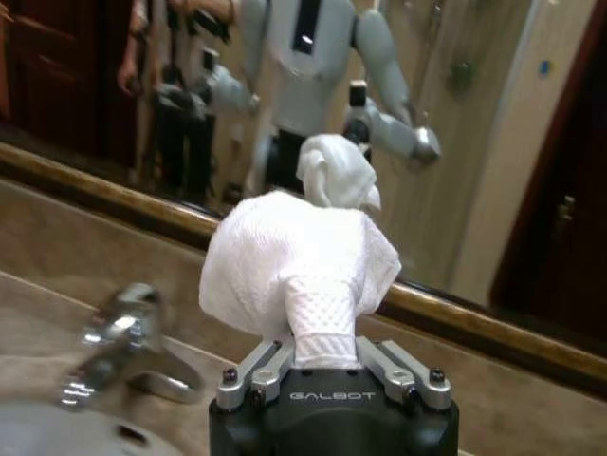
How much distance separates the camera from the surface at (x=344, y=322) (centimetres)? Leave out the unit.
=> 15.4
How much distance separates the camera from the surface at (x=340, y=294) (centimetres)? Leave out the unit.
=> 16.2
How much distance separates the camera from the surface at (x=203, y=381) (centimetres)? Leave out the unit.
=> 39.9
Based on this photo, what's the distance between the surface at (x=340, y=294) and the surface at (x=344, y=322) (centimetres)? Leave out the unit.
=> 1.3
